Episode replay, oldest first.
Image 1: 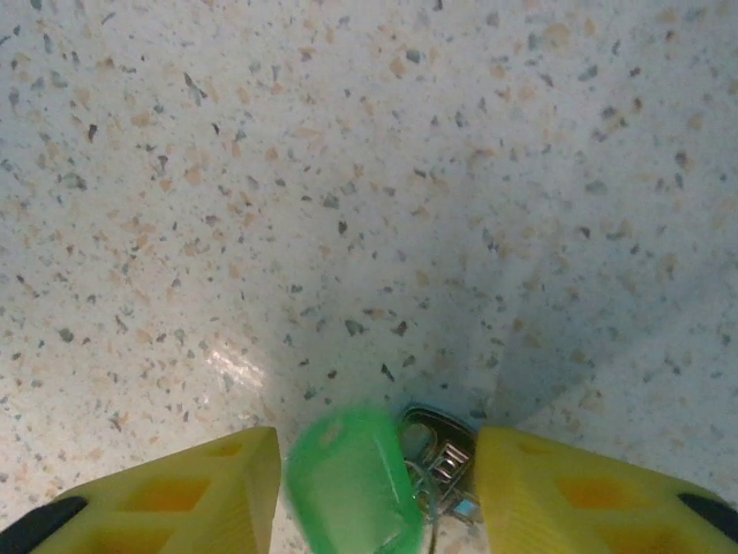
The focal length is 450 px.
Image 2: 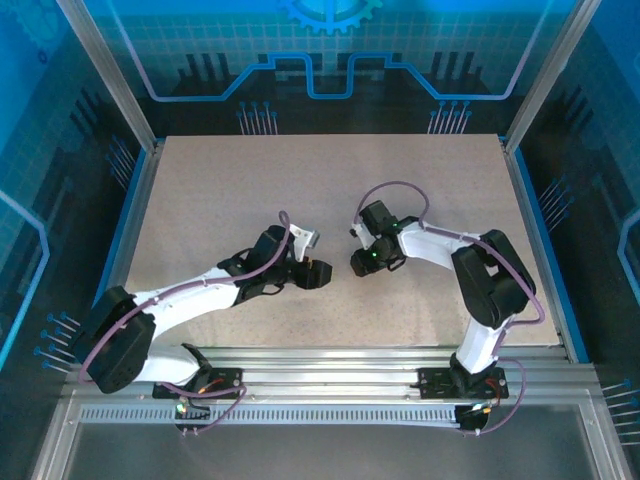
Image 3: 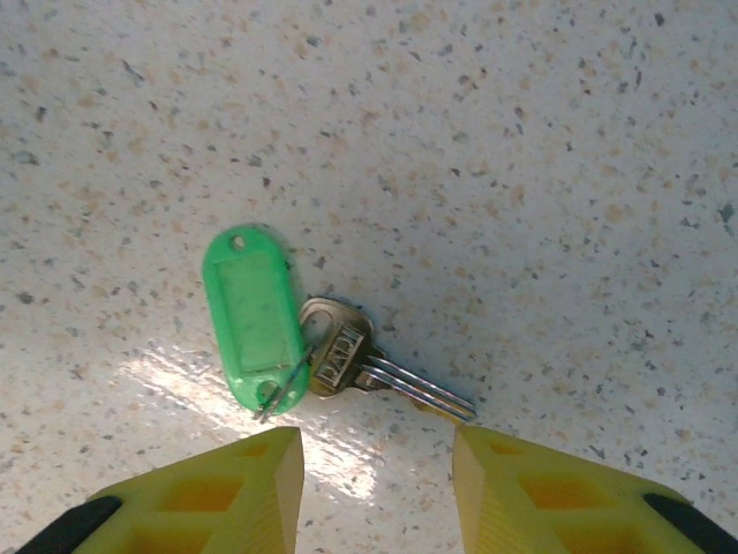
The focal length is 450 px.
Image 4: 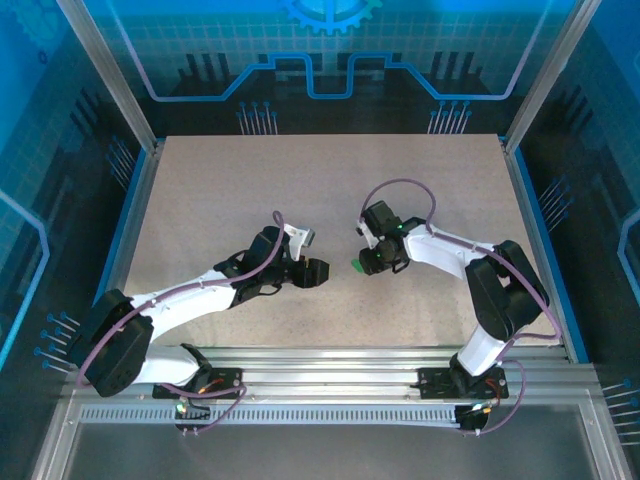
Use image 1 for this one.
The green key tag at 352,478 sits 9.7 centimetres from the camera.
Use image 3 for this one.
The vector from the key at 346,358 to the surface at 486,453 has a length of 4.8 centimetres.
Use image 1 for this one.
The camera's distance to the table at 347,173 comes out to 9.1 centimetres.
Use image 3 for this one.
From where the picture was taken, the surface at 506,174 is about 11.0 centimetres away.
